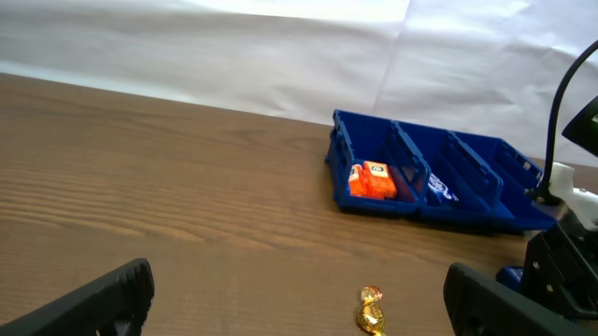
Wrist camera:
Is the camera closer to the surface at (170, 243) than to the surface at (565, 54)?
Yes.

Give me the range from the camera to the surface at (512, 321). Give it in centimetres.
About 6.4 centimeters.

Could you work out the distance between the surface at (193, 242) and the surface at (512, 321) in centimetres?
About 29.5 centimeters.

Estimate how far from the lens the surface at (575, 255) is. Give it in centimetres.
About 24.0 centimeters.

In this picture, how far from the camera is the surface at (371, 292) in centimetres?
About 29.1 centimeters.

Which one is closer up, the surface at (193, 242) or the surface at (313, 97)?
The surface at (193, 242).

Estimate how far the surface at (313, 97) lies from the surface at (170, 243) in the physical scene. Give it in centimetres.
About 38.5 centimeters.

